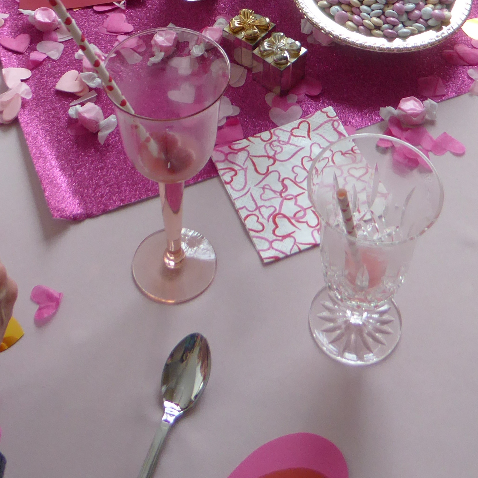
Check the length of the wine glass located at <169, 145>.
Approximately 0.188 m.
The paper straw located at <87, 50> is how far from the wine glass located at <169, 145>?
Straight line: 0.083 m.
